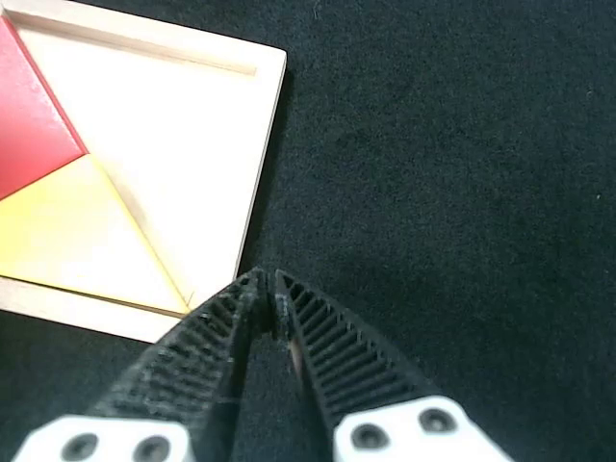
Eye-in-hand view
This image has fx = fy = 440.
- Camera-to-point at (388, 367) range?
- Approximately 9.4 cm.
- I want to know how far the point at (400, 42) is from the camera.
- Approximately 19.0 cm.
- does the point at (168, 300) sit further than 20 cm away from the lens
- No.
- Find the distance between the point at (584, 421) and the camera.
- Approximately 16.1 cm.
- Find the distance between the point at (502, 352) and the camera.
- Approximately 16.5 cm.
- Looking at this photo, what's the depth of the point at (126, 253)?
- Approximately 16.2 cm.
